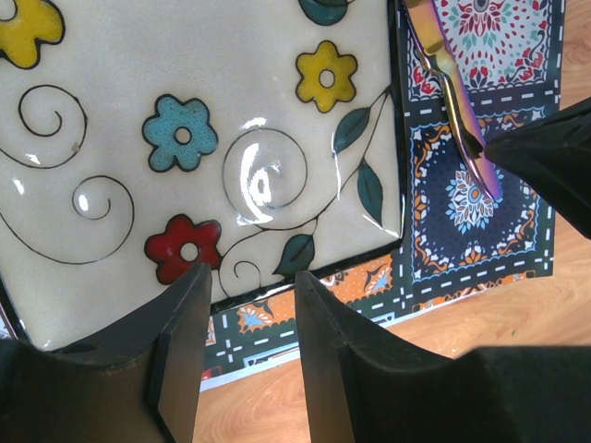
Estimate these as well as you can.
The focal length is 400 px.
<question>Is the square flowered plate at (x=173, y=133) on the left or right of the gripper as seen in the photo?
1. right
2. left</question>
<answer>2</answer>
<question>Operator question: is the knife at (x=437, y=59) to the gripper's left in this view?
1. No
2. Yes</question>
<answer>1</answer>
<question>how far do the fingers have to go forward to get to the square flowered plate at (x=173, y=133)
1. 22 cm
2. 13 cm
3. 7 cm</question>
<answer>3</answer>
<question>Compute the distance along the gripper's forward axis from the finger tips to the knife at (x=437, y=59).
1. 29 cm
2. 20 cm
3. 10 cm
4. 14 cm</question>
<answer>4</answer>
